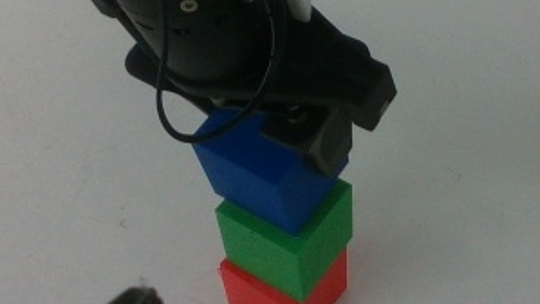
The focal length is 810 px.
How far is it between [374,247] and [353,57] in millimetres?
234

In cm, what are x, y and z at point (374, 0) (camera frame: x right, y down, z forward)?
(8.4, -12.2, 65.0)

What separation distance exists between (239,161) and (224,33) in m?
0.102

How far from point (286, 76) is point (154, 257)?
0.802 feet

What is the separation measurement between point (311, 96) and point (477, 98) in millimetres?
318

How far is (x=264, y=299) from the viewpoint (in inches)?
17.34

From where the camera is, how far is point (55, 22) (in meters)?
0.644

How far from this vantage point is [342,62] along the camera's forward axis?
293mm

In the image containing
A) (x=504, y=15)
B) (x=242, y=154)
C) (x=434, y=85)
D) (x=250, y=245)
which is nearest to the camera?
(x=242, y=154)

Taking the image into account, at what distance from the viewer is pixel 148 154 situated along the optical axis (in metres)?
0.559

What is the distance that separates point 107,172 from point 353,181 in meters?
0.161

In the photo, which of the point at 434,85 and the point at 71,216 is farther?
the point at 434,85

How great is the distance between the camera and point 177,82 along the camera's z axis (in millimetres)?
301

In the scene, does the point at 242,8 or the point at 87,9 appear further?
the point at 87,9

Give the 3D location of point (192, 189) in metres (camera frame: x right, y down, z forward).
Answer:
(-0.050, 0.024, 0.539)

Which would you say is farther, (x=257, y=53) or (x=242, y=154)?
(x=242, y=154)

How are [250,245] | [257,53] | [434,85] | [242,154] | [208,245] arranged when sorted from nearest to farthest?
[257,53], [242,154], [250,245], [208,245], [434,85]

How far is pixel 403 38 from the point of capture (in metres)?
0.622

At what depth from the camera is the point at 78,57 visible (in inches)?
24.41

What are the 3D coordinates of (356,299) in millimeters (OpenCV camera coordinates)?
(51, 87, 483)

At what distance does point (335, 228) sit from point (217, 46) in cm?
16.5

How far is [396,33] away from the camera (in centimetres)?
62.5

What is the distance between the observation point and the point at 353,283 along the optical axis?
49.0cm
